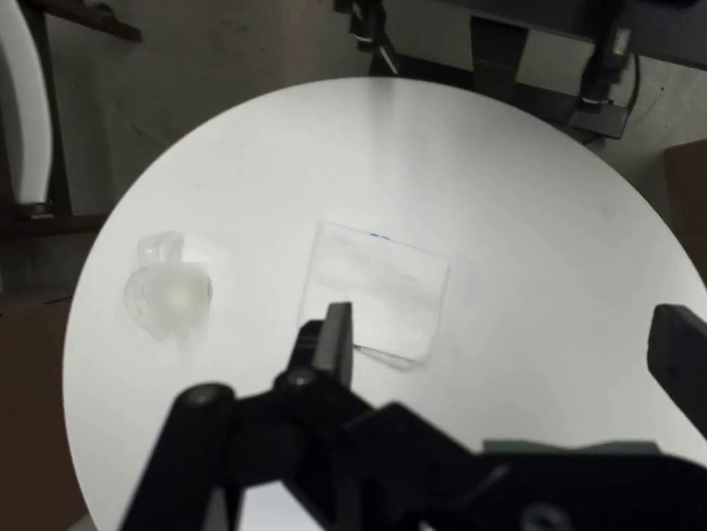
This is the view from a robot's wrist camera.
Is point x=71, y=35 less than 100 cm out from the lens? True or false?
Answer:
false
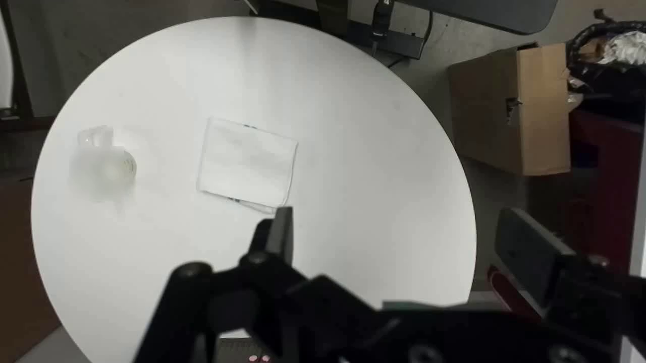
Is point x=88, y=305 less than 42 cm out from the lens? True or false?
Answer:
false
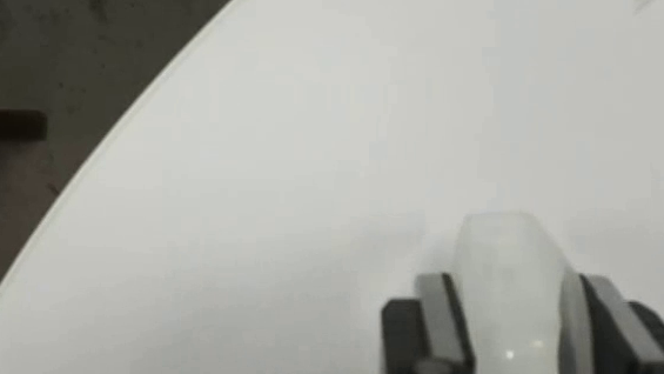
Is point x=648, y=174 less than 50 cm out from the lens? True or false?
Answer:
true
